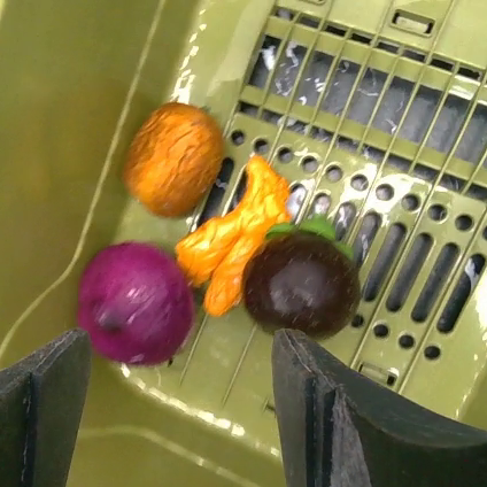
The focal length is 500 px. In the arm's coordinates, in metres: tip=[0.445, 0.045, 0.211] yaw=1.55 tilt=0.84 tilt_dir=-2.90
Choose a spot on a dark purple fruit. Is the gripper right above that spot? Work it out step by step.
Dark purple fruit: at (299, 272)
Spot straight below the gripper: (252, 295)
Gap right in the image ~ 0.025 m
Gap up in the image ~ 0.013 m
Image right, in the arm's axes = (cos(yaw), sin(yaw)) = (cos(1.55), sin(1.55)) = (0.021, 1.000)
Image up, in the arm's axes = (-sin(yaw), cos(yaw)) = (-1.000, 0.021)
Move = gap right * image right + gap up * image up = 0.025 * (0.021, 1.000) + 0.013 * (-1.000, 0.021) = (-0.012, 0.025) m
New position = tip + move = (0.445, 0.045) + (-0.012, 0.025) = (0.433, 0.070) m
Distance to move = sqrt((-0.012)**2 + 0.025**2) = 0.028 m
Lined up (within 0.02 m)? 0.028 >= 0.02, so no
